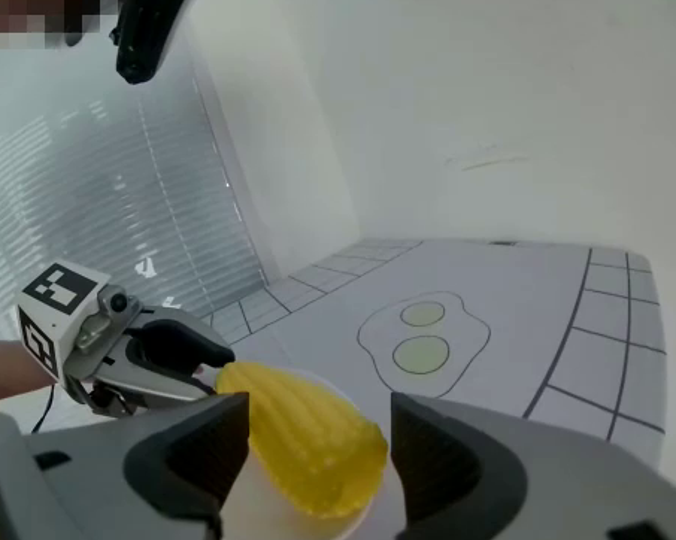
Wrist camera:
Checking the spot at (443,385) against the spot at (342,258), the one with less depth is the spot at (443,385).
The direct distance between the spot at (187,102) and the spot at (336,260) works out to 0.539 metres.
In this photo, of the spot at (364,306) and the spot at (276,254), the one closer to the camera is the spot at (364,306).
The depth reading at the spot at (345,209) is 0.620 metres.
